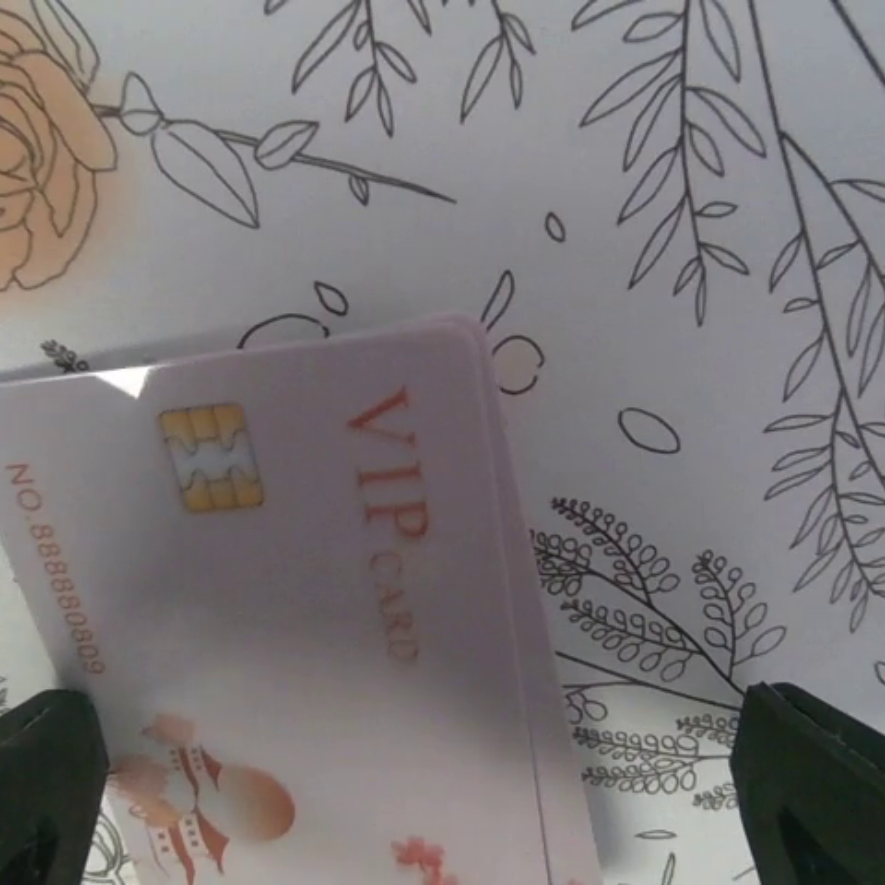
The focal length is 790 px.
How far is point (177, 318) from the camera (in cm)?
7.8
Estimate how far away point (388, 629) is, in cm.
8.9
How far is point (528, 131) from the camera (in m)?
0.073
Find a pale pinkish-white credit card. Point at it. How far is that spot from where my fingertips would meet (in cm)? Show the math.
Where the fingertips would meet: pixel (425, 731), depth ≈ 9.5 cm
Pale pinkish-white credit card: pixel (257, 502), depth ≈ 8.3 cm
Ahead = object depth − fingertip depth = 8.3 − 9.5 = -1.2 cm
Right of the fingertips ≈ -1.8 cm
Down from the fingertips ≈ -2.8 cm
Distance = √(ahead² + right² + down²) = √((-1.2)² + (-1.8)² + (-2.8)²) = 3.5 cm
